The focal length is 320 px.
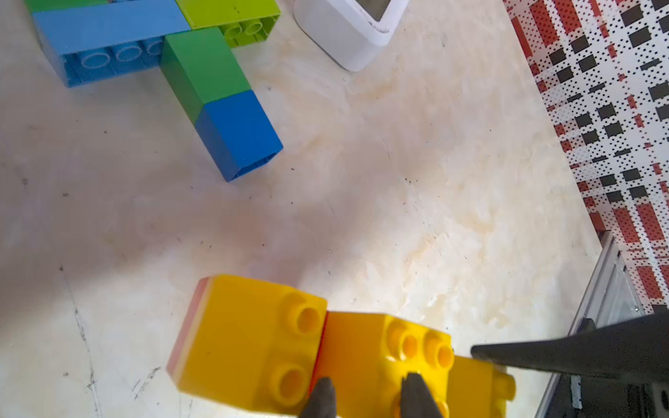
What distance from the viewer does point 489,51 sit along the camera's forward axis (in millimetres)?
431

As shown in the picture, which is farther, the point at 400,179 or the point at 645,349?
the point at 400,179

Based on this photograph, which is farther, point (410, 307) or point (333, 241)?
point (410, 307)

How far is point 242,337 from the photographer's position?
9.4 cm

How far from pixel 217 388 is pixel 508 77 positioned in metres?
0.507

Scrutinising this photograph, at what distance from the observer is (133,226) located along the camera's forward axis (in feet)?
0.627

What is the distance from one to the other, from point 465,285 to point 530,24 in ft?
1.464

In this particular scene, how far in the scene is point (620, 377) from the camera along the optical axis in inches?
4.18

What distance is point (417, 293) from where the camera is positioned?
0.286 meters

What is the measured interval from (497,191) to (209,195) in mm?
327

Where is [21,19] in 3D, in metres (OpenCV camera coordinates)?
(-0.159, -0.092, 0.185)

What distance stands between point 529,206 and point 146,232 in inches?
16.95

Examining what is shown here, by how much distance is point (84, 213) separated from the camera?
7.15 inches

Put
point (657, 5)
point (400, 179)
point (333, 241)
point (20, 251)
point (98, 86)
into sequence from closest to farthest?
point (20, 251), point (98, 86), point (333, 241), point (400, 179), point (657, 5)

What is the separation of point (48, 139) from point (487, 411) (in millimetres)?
237

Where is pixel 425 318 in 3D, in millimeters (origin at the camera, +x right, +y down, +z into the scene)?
(83, 92, 286)

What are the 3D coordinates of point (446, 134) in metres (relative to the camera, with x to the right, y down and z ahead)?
(0.126, -0.078, 0.350)

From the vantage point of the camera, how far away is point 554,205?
1.485 feet

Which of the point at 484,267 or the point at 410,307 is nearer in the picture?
the point at 410,307

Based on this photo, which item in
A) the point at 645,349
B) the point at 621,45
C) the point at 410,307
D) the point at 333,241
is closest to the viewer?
the point at 645,349

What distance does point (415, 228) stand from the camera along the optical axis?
300mm

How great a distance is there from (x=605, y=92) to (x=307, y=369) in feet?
1.999

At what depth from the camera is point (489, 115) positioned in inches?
15.85
